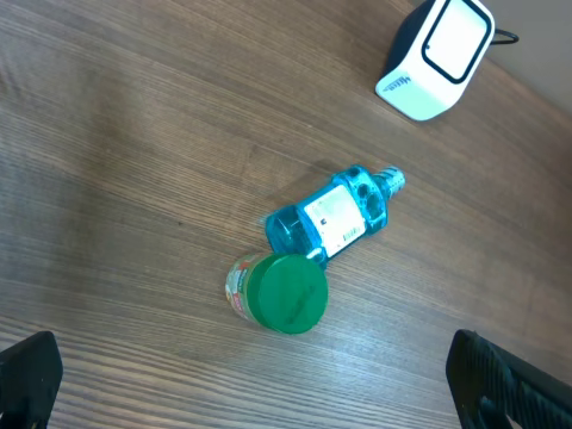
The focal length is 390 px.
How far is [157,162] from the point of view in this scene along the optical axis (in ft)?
1.174

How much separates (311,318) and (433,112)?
31.1 centimetres

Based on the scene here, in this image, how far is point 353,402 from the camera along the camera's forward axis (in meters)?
0.434

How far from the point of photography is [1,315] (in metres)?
0.289

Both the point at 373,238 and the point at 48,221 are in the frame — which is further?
the point at 373,238

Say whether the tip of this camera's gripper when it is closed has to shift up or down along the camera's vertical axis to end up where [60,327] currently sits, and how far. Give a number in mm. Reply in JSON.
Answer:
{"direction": "down", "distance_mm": 61}

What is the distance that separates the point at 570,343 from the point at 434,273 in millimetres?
301

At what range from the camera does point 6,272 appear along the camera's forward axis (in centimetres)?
29.4

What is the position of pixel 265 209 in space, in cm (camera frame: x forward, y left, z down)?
(40.6, 2.3, -0.6)

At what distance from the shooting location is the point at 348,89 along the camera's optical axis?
0.471 meters

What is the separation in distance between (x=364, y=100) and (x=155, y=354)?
1.208 feet

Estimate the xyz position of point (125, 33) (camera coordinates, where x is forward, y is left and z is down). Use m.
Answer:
(0.355, 0.152, -0.172)

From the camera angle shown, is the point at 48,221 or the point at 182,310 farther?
the point at 182,310

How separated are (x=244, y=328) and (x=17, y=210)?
0.231 meters

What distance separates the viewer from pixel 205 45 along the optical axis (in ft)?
1.284

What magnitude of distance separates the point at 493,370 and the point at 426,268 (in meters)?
0.444

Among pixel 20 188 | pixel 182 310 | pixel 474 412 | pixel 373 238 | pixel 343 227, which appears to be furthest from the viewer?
pixel 373 238

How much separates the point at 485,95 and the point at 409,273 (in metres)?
0.299

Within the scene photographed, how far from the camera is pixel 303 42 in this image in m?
0.447

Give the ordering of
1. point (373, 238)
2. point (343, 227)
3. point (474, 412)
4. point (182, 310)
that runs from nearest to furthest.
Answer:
point (474, 412)
point (182, 310)
point (343, 227)
point (373, 238)

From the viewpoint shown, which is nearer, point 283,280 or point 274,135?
point 283,280

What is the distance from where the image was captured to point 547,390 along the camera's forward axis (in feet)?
0.224

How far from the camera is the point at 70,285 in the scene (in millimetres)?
315

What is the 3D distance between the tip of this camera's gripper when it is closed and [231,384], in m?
0.311

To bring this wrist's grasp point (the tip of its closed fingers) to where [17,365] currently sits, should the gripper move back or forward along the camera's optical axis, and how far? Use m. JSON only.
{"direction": "back", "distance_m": 0.020}

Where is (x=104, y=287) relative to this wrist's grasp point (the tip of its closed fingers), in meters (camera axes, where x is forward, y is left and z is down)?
(0.232, 0.151, 0.030)

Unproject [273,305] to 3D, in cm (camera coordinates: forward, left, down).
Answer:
(31.0, 1.1, 7.3)
